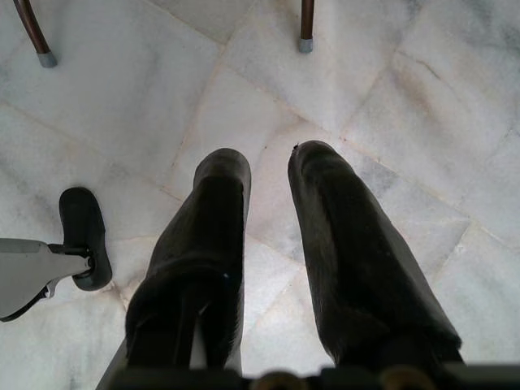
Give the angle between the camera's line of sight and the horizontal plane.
~84°
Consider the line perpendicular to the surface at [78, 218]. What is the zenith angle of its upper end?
~16°
